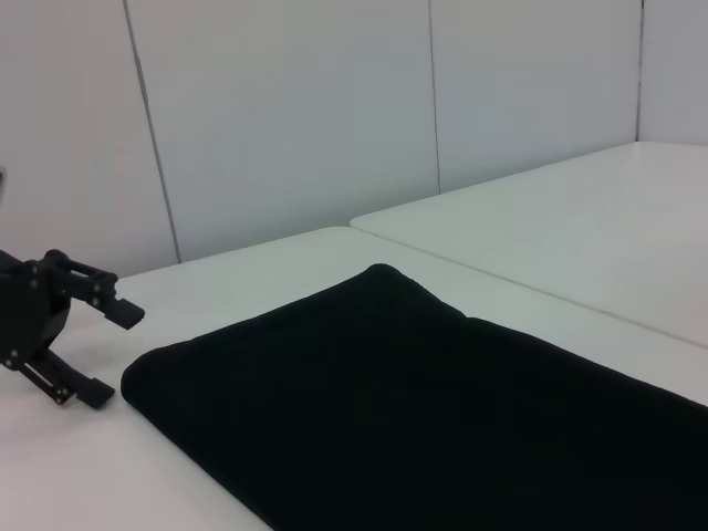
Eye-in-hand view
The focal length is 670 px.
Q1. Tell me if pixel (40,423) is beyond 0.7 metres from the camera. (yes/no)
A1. No.

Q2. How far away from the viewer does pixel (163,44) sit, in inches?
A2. Pixel (163,44) sits about 29.1 inches away.

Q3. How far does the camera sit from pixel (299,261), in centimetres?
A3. 73.4 centimetres or so.

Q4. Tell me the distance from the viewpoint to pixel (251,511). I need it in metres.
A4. Maybe 0.343 metres.

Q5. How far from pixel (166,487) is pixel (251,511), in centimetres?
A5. About 5.9 centimetres, straight-line.

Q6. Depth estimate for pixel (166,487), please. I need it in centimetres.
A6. Estimated at 37.2 centimetres.

